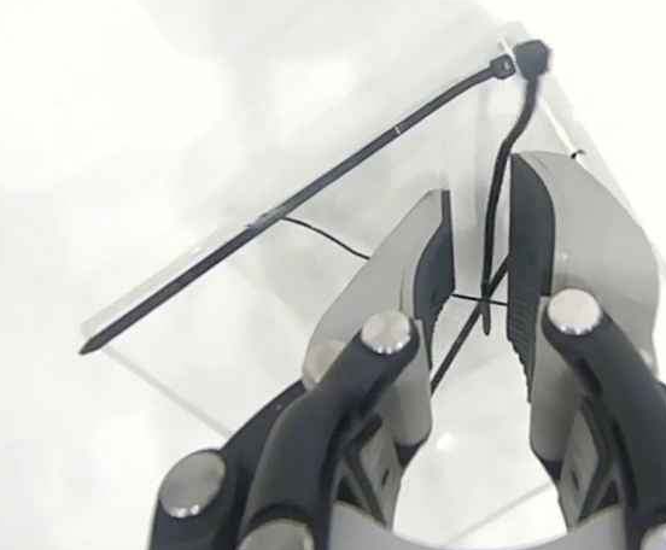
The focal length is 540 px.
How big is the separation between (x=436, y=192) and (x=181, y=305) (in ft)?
0.26

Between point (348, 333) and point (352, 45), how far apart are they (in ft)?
0.21

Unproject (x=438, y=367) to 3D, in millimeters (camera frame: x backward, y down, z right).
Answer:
(-167, 27, 33)

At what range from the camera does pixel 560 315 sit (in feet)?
0.27

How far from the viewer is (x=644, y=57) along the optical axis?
108mm

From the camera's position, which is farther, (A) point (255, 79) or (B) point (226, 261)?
(B) point (226, 261)

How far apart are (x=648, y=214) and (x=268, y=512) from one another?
0.381ft

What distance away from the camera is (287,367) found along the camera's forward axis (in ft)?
0.57

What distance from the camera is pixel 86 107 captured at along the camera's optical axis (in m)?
0.14

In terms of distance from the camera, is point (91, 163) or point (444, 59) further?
point (91, 163)

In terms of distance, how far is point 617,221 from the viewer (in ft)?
0.30

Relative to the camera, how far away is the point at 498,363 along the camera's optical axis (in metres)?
0.16

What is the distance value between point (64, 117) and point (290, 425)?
0.320ft

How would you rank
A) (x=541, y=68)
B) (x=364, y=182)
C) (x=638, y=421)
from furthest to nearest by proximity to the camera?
(x=364, y=182), (x=541, y=68), (x=638, y=421)

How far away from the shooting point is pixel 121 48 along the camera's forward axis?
12.9 cm

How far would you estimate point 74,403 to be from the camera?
192 millimetres

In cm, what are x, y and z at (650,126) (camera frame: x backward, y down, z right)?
(-11.7, -3.7, 7.9)

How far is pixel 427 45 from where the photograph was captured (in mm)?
116

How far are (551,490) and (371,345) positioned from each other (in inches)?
5.54

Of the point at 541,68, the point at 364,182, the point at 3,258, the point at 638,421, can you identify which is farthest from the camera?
the point at 3,258

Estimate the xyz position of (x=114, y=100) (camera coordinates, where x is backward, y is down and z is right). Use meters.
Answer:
(-0.136, -0.041, -0.048)

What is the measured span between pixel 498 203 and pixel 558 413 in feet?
0.21
